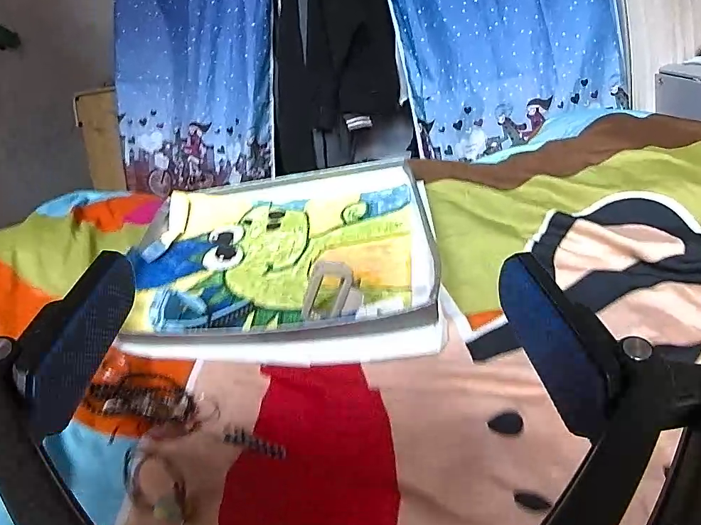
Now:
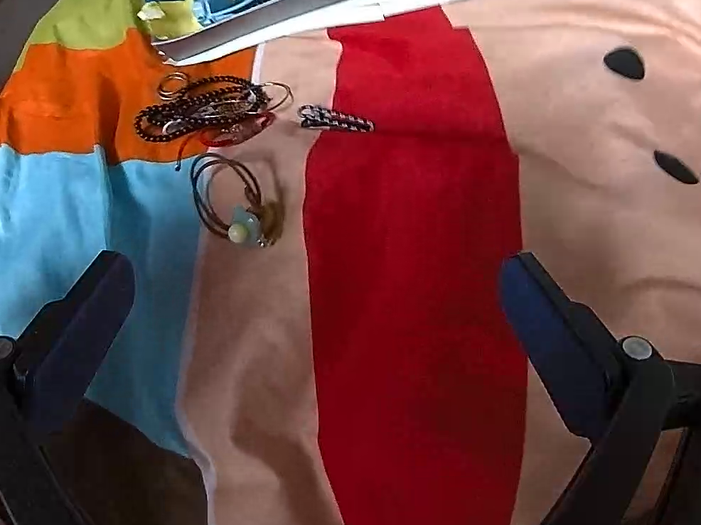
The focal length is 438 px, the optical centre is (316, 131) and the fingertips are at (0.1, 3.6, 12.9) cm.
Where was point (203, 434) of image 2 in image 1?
out of view
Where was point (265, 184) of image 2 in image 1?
[189, 481]
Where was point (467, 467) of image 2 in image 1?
out of view
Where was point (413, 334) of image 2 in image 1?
out of view
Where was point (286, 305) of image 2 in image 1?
out of view
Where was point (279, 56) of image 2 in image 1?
[214, 376]
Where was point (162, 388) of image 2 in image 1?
out of view
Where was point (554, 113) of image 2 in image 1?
[438, 461]
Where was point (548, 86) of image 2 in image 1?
[438, 440]
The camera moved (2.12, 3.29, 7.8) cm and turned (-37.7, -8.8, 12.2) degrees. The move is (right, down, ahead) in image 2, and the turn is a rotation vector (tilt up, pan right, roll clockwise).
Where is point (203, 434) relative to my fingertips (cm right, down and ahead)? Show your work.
Same point in image 1: out of view, so can't triangulate
Depth by eye: about 17.5 cm
Right of the camera: about -5.7 cm
Down from the camera: about 15.2 cm
Offset = (right, down, depth) - fingertips = (-5.7, 15.2, 17.5) - (0.1, 3.6, 12.9) = (-5.8, 11.6, 4.6) cm
Would the fingertips close on that exact spot? no
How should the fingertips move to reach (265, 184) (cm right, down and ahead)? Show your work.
Same point in image 1: (189, 481)
Lens distortion: too large to triangulate
Depth by eye: about 26.3 cm
Right of the camera = (x - centre x) * depth / focal length = (265 - 316) * 26.3 / 438 = -3.1 cm
Down from the camera = (y - centre y) * depth / focal length = (184 - 131) * 26.3 / 438 = 3.2 cm
Offset = (right, down, depth) - fingertips = (-3.1, 3.2, 26.3) - (0.1, 3.6, 12.9) = (-3.2, -0.4, 13.4) cm
Would the fingertips close on that exact spot? no
